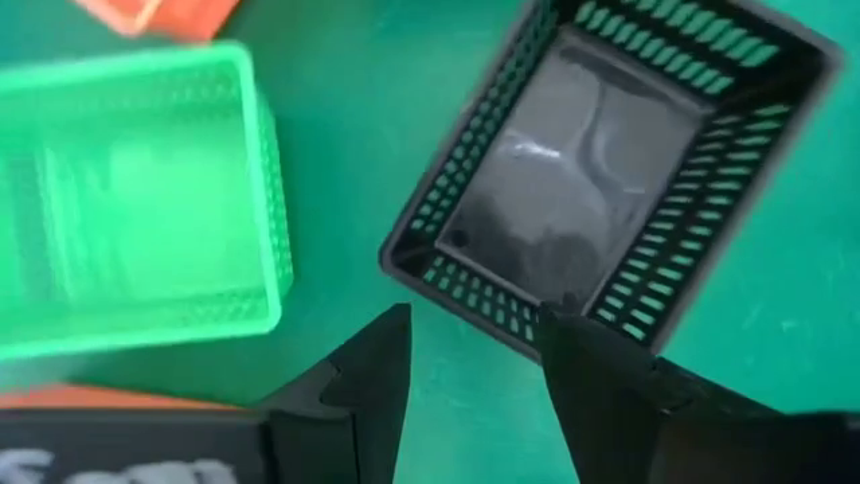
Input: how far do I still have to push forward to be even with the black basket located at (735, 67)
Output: Approximately 0.098 m.
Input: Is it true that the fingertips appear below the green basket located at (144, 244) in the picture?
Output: Yes.
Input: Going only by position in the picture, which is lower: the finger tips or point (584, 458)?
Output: Point (584, 458).
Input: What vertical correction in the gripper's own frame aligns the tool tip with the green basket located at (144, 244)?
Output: 0.024 m down.
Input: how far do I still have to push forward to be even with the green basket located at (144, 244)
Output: Approximately 0.119 m.
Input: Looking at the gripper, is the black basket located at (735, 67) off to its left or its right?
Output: Right.
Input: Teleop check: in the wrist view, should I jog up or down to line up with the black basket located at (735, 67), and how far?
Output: 0.062 m up.
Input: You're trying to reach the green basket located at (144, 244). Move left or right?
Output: Left.
